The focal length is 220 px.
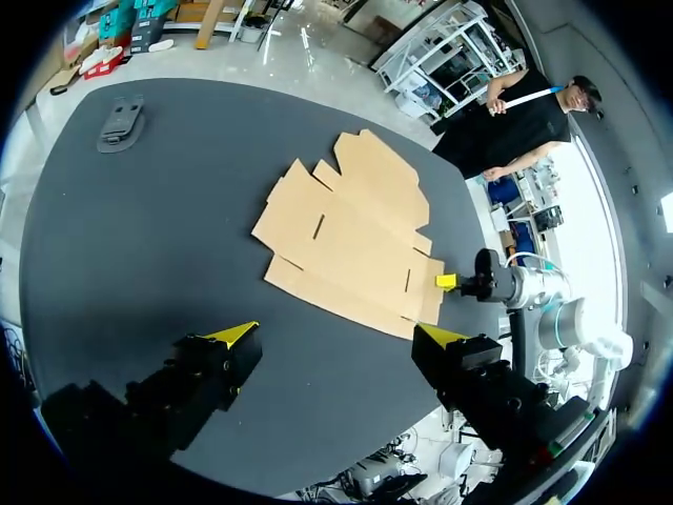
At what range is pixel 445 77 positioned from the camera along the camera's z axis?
2109 mm

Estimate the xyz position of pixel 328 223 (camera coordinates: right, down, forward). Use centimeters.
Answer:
(-1.5, -3.5, 32.7)

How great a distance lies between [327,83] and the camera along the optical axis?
172.5cm

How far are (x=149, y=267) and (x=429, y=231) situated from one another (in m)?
0.516

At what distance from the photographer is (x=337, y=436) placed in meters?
0.233

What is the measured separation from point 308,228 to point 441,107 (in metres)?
3.619

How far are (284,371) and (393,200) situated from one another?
0.362 meters

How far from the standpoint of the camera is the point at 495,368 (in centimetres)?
6.1

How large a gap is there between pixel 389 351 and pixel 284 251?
22.7 cm

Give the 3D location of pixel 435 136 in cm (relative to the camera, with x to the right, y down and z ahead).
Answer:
(146.1, -166.6, 280.8)

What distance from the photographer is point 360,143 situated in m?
0.432

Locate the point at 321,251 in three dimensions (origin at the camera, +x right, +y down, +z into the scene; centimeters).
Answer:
(-2.4, 0.7, 30.6)

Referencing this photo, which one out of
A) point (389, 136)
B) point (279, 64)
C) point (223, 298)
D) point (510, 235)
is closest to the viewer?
point (223, 298)

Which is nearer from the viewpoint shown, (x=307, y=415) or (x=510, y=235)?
(x=307, y=415)

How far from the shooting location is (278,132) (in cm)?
32.8

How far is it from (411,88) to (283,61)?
1702mm

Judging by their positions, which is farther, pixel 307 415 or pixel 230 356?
pixel 307 415

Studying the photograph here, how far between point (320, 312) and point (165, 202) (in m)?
0.246

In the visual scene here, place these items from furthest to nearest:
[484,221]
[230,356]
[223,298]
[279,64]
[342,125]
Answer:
[484,221] > [279,64] > [342,125] > [223,298] > [230,356]

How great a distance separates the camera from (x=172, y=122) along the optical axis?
0.226 metres

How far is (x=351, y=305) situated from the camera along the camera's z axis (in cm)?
31.0

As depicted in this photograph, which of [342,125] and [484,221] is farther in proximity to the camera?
[484,221]

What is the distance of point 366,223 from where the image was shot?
37.0 cm
